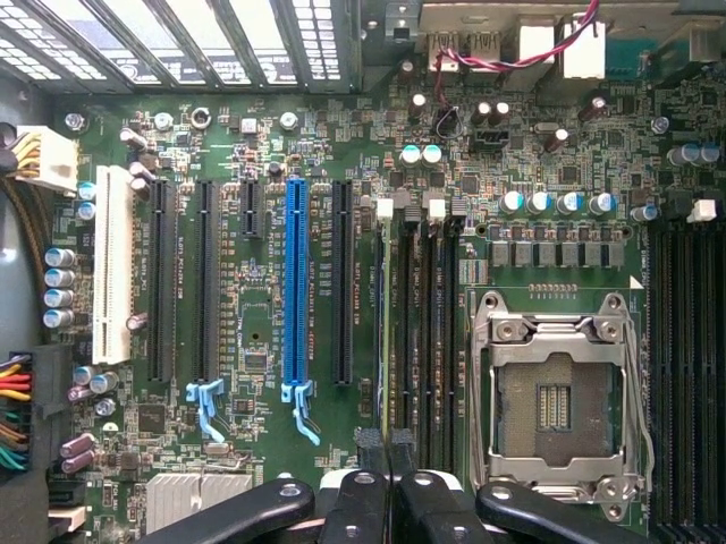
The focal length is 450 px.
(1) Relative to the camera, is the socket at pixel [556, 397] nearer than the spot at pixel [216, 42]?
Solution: nope
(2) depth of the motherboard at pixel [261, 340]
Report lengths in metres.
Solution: approx. 0.205 metres
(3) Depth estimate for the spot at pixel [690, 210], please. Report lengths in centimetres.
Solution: approx. 18.9 centimetres
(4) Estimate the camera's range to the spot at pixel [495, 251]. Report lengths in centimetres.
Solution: approx. 20.1 centimetres
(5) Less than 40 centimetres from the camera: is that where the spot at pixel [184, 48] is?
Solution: yep
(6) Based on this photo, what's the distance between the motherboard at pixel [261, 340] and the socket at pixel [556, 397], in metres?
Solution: approx. 0.136 metres
